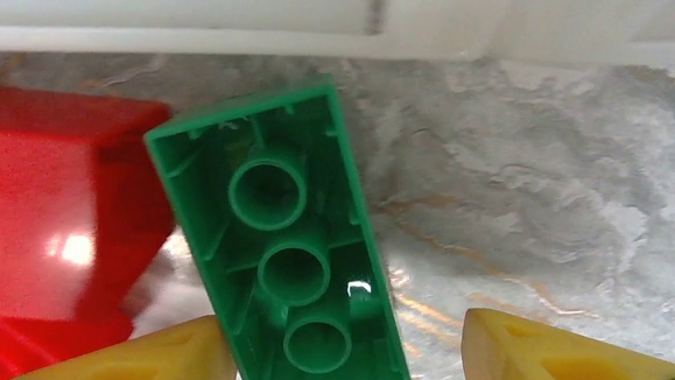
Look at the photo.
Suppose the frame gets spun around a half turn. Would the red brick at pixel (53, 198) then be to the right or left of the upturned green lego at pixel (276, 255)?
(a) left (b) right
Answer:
b
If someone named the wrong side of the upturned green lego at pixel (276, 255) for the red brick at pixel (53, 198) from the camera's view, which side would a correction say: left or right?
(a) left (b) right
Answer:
a
